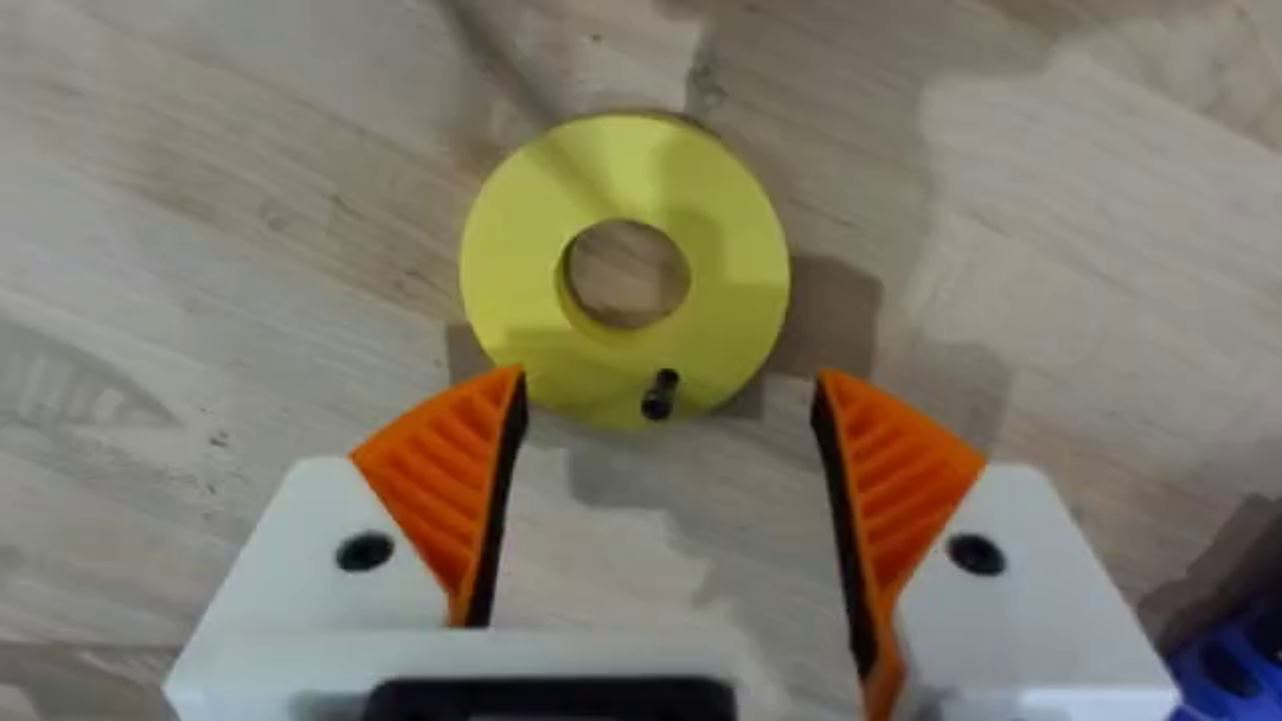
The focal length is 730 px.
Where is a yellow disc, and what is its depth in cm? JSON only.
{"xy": [637, 169], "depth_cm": 18.5}
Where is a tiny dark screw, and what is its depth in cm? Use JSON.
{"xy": [662, 397], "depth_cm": 19.7}
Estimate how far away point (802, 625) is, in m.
0.266
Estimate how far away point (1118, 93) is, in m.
0.187
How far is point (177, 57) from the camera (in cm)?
19.3
